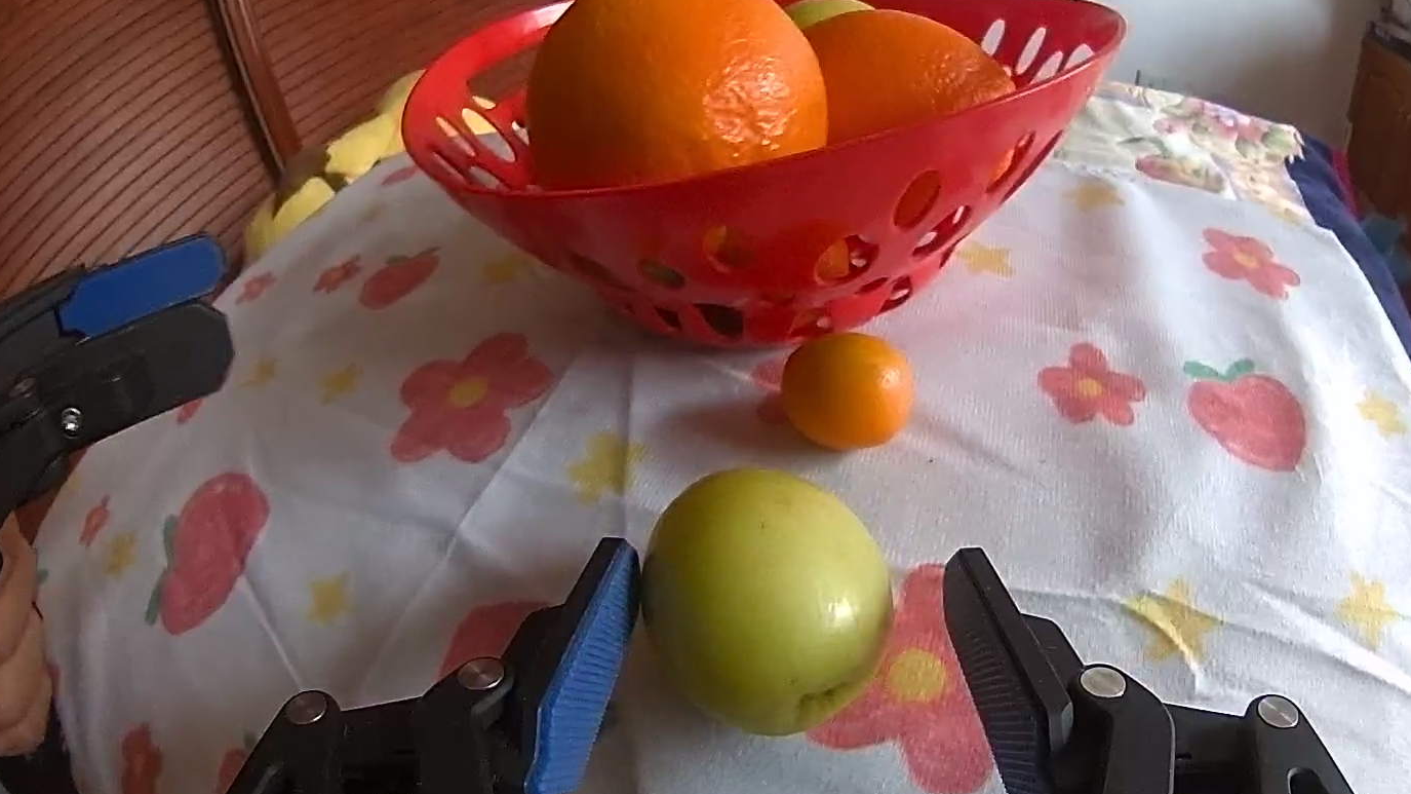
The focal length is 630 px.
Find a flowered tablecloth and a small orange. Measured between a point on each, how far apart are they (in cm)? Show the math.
Flowered tablecloth: at (1168, 490), depth ≈ 15.5 cm
Small orange: at (847, 389), depth ≈ 16.1 cm
Offset in the image plane ≈ 9.7 cm
Depth offset = 16.1 - 15.5 = 0.6 cm
Distance = √(offset in the image plane² + depth offset²) = √(9.7² + 0.6²) = 9.7 cm
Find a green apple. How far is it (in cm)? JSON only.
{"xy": [768, 598], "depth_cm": 10.0}
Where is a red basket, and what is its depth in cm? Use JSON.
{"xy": [768, 223], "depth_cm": 12.6}
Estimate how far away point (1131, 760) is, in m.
0.06
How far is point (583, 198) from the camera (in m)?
0.12
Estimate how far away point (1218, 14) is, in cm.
132.5
